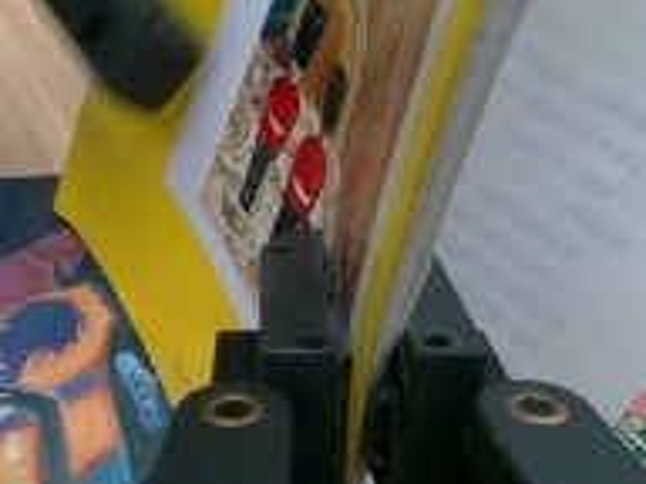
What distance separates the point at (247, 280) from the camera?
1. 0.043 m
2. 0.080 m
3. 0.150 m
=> 3.
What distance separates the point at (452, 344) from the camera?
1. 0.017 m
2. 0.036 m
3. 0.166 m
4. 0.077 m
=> 4.
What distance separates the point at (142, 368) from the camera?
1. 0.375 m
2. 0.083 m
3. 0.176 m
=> 3.
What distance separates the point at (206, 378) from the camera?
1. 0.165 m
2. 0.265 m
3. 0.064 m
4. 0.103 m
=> 1.
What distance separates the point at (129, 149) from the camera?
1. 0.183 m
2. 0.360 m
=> 1.
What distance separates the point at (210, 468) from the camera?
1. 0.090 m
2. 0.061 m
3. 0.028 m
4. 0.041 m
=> 2.
